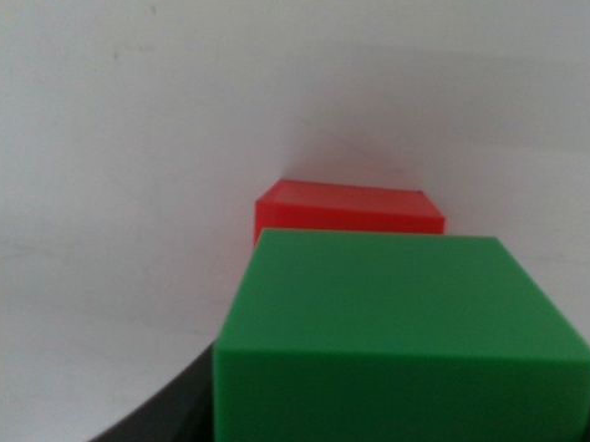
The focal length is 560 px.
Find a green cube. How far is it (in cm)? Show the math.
Pixel: (397, 340)
Edges: (219, 336), (579, 336)
Apparent span = 579 − 219 = 360 px
Physical span ≈ 5.8 cm
Distance from the camera = focal length × physical span ÷ apparent span = 560 × 5.8 ÷ 360 = 9.0 cm
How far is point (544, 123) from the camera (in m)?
0.187
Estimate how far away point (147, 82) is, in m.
0.186
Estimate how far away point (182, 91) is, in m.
0.187
